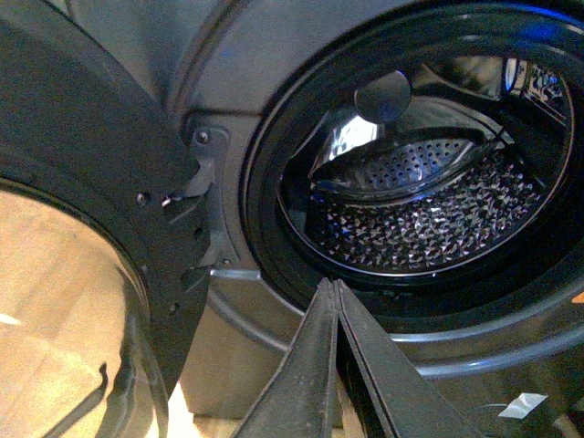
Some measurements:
Query: camera distance: the point at <153, 251> less than the point at <478, 226>? True or false?
Result: true
Query: The point at <543, 59>: how much farther than the point at <85, 34>? Answer in a sentence.
Result: The difference in camera distance, the point at <543, 59> minus the point at <85, 34>, is 7.1 cm.
Query: Now find how far the point at <161, 149> is from the point at <543, 59>. Answer in a sentence.
Result: A straight line from the point at <543, 59> to the point at <161, 149> would be 29.2 cm long.
Query: what depth is the point at <339, 35> at
Answer in a sentence.
Result: The range from the camera to the point at <339, 35> is 25.5 cm.
Query: Estimate how far from the lens the point at <161, 149> is. Tell me briefly.
Result: The scene depth at the point at <161, 149> is 25.6 cm.
Query: How far would I have to move to get from the point at <478, 226> to the point at <151, 293> in a straight line? Answer in a sentence.
Result: Taking depth into account, the point at <478, 226> and the point at <151, 293> are 46.6 cm apart.
